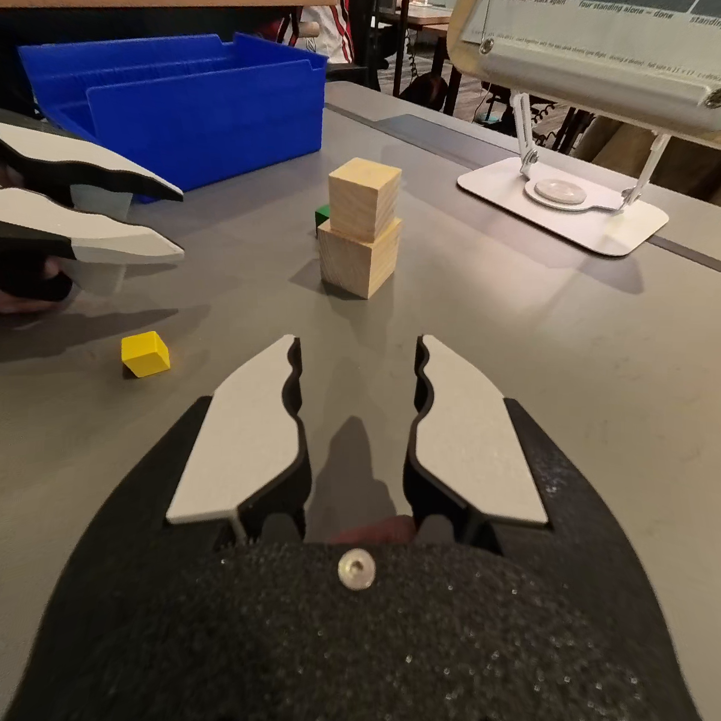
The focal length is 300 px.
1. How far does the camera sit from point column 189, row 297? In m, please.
approximately 0.256 meters
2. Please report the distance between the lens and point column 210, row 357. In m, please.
approximately 0.219 meters
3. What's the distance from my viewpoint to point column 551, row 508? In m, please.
approximately 0.062 meters
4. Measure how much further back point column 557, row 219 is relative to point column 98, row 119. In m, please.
approximately 0.086 meters
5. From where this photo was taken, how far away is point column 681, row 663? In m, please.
approximately 0.130 meters
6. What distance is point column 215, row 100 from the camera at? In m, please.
approximately 0.324 meters
